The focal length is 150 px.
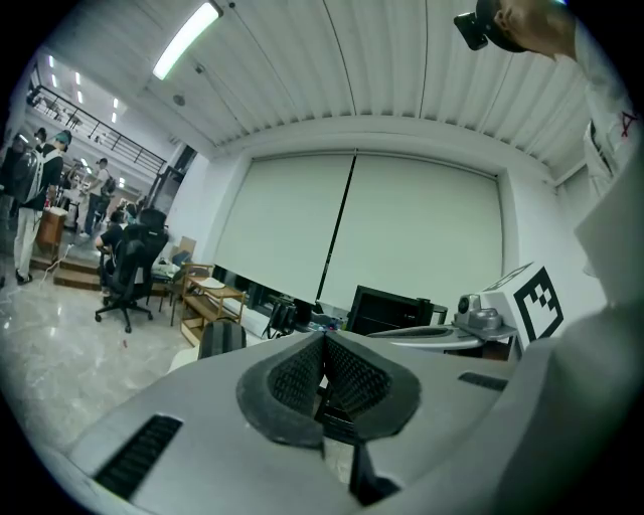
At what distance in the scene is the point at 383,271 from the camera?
130.8 cm

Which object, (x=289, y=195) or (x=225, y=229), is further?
(x=225, y=229)

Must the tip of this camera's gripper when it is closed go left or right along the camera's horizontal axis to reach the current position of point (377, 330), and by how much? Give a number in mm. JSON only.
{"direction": "right", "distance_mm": 286}

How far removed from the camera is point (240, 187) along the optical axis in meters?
2.118

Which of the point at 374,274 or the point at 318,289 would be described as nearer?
the point at 374,274

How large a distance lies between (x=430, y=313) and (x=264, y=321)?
152.3cm

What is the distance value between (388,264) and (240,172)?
8.182 feet

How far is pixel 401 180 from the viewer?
1399mm

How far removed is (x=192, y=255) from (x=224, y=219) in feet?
2.530

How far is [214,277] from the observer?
79.81 inches

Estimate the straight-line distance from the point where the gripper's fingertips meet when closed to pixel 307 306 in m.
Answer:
1.770

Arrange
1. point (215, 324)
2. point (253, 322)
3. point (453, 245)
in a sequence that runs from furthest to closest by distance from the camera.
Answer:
point (253, 322), point (453, 245), point (215, 324)

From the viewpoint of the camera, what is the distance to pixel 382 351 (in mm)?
69

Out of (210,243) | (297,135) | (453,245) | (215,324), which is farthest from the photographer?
(210,243)

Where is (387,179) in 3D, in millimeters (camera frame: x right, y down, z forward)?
(677, -816, 1445)

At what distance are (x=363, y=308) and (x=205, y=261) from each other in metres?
2.216

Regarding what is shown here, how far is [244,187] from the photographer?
209.1 centimetres

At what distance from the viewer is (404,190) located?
137.7cm

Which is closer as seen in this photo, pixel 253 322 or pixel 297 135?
pixel 253 322

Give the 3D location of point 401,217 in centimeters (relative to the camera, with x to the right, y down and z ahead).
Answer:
(74.6, -36.8, 134.1)

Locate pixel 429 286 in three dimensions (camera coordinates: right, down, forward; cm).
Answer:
(92.3, 26.6, 116.8)

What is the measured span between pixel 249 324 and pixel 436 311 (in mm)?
1632

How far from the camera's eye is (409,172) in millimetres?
1391

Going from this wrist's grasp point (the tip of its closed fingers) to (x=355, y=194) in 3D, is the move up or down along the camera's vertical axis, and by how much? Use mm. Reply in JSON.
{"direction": "up", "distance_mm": 703}

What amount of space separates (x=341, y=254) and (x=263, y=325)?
1063mm

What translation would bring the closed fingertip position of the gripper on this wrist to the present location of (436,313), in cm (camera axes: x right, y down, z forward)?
(67.8, 29.9, 66.4)

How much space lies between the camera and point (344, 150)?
5.403 feet
